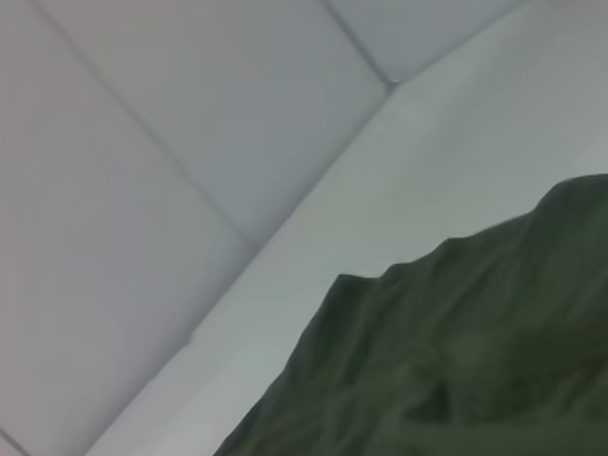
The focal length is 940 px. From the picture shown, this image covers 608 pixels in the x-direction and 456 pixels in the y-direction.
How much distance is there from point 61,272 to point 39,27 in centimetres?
30.6

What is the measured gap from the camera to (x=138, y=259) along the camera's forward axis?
118.5cm

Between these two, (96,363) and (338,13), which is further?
(338,13)

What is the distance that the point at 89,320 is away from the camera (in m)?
1.124

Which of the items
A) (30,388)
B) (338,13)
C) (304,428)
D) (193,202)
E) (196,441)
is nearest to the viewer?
(304,428)

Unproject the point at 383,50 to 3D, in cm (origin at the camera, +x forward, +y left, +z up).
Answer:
(148.9, -12.6, 28.0)

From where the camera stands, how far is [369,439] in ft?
1.681

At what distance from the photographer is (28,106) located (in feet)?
3.795

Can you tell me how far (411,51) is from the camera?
1.462m

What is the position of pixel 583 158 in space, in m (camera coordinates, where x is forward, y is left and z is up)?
(0.649, -0.196, 0.049)

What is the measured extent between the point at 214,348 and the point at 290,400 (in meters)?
0.367

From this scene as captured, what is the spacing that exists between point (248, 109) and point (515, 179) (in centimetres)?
69.0

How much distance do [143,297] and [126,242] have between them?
70mm

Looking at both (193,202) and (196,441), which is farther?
(193,202)

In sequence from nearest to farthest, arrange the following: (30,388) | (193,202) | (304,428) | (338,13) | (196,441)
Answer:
(304,428), (196,441), (30,388), (193,202), (338,13)

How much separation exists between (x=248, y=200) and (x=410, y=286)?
0.651 meters

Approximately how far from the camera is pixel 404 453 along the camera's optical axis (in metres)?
0.465

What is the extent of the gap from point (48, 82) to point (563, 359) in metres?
0.898

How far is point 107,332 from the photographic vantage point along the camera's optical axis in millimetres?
1132

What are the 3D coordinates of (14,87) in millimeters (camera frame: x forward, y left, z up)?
(1152, 337, 164)

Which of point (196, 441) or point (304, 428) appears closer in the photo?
point (304, 428)

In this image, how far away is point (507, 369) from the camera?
1.502ft

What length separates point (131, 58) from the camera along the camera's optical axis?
1.261 m
